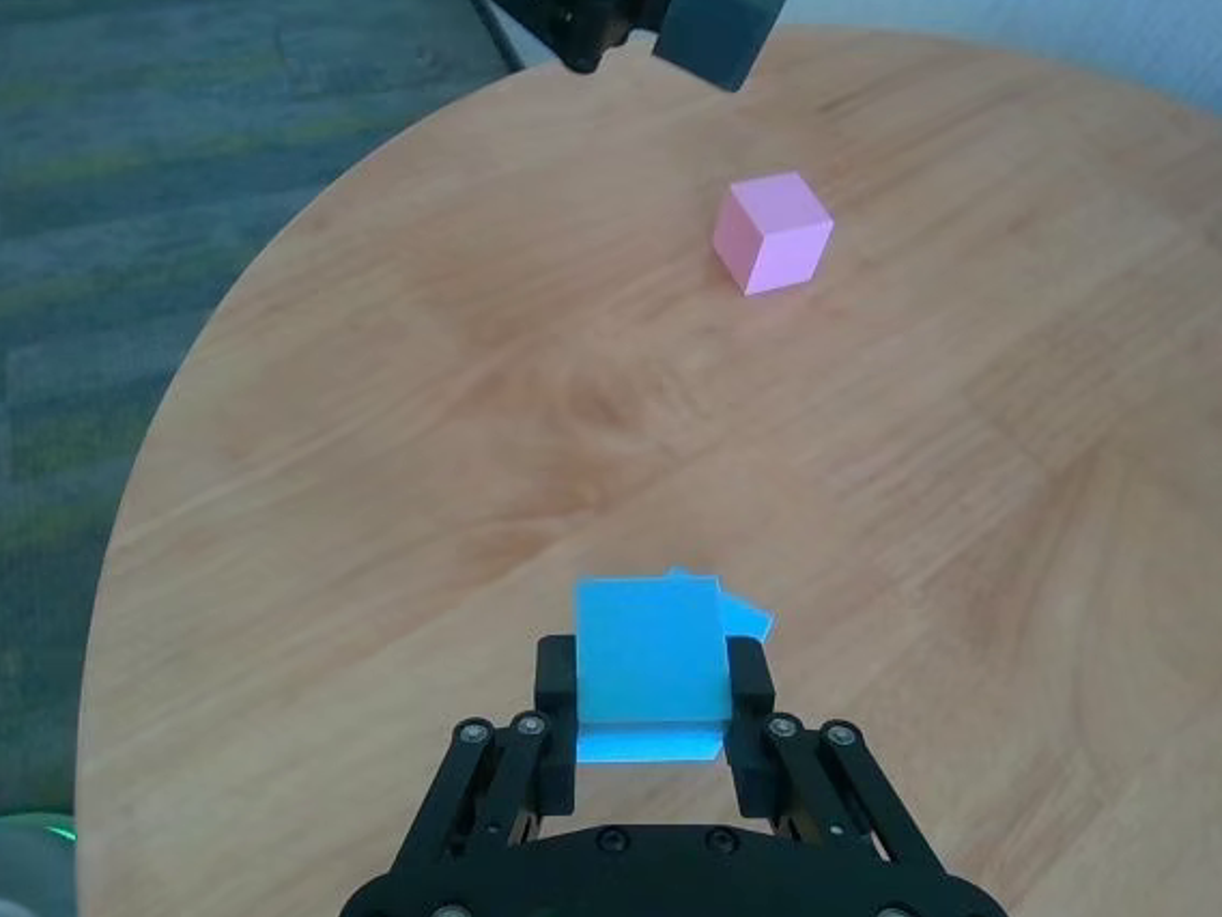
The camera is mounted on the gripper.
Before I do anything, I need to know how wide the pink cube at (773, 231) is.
Roughly 4.5cm
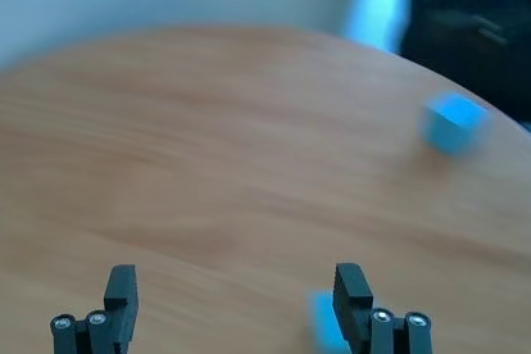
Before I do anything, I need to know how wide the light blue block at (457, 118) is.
Roughly 3.8cm
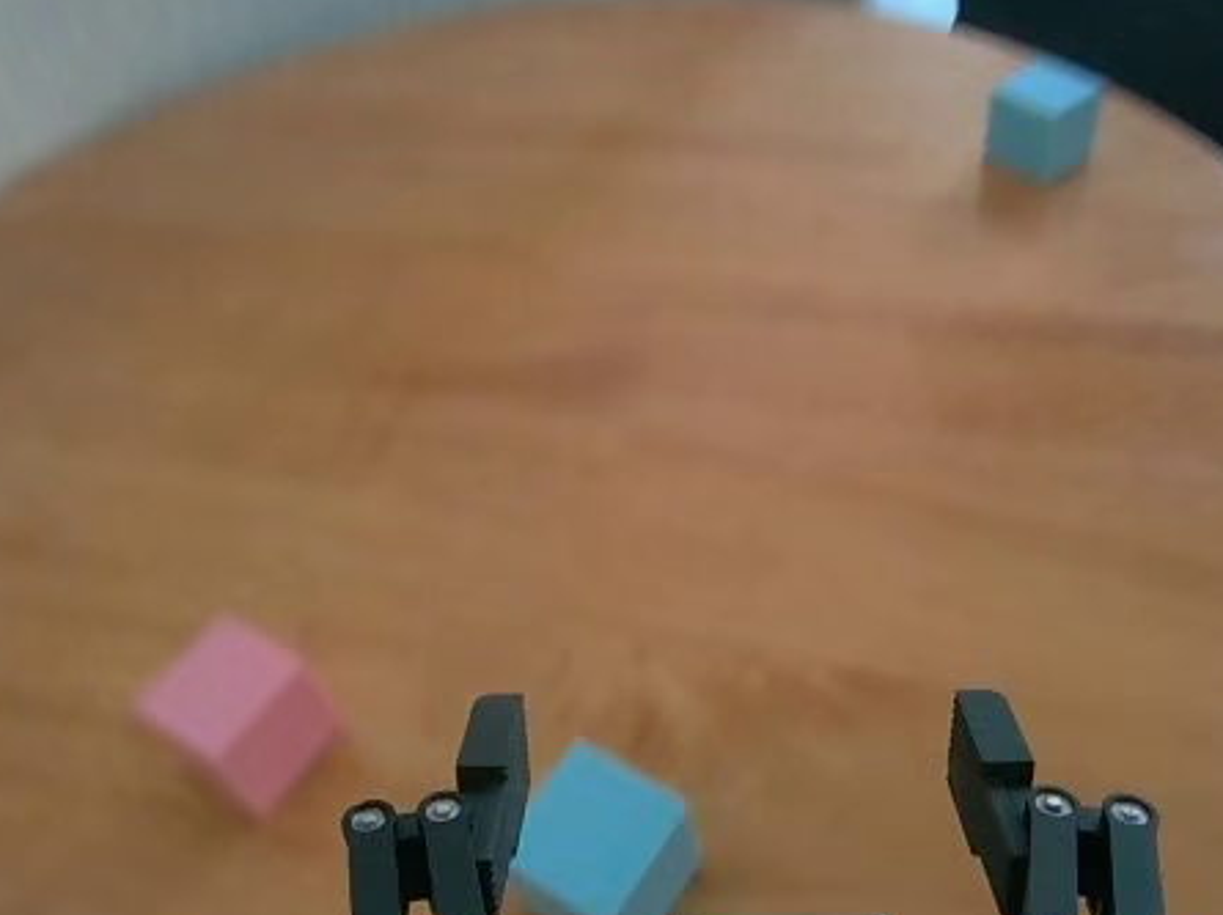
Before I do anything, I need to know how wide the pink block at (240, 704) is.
Roughly 4.2cm
